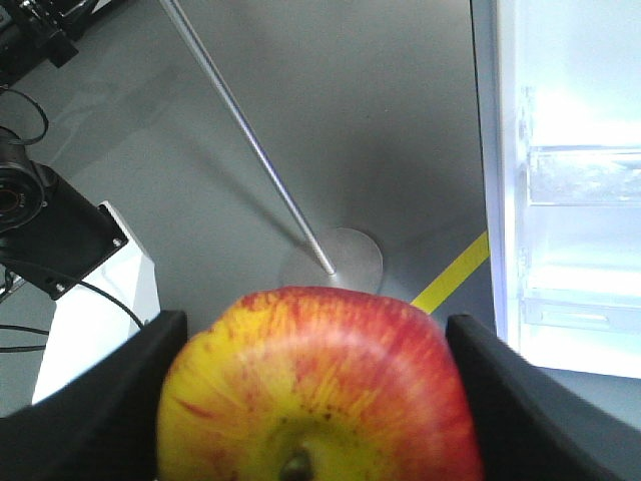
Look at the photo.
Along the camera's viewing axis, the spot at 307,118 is 1.8 meters out.
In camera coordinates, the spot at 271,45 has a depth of 2.2 meters.
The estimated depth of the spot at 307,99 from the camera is 1.8 meters.
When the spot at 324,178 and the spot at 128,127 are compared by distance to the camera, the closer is the spot at 324,178.
